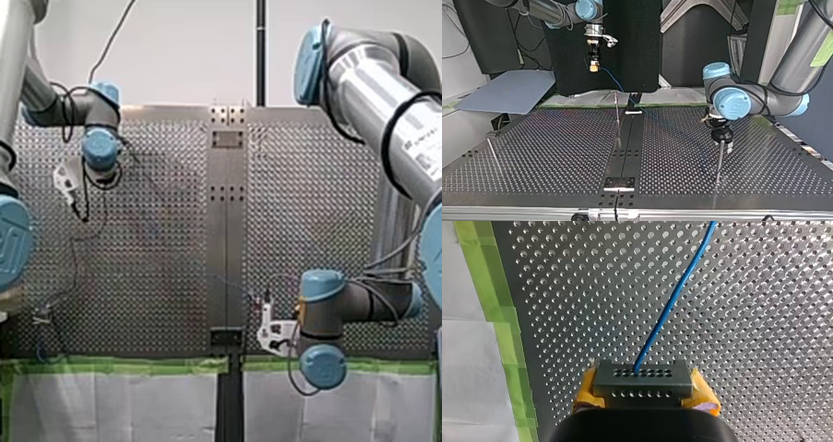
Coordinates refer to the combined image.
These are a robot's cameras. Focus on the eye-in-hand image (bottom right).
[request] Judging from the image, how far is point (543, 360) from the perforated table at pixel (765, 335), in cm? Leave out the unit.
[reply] 37.5
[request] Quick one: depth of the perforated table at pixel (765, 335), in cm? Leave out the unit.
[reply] 45.8
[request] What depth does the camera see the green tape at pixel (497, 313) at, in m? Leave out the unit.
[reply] 0.437
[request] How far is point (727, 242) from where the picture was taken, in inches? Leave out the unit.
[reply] 15.2
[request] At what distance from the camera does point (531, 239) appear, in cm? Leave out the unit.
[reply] 38.4
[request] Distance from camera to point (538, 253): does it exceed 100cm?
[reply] nope
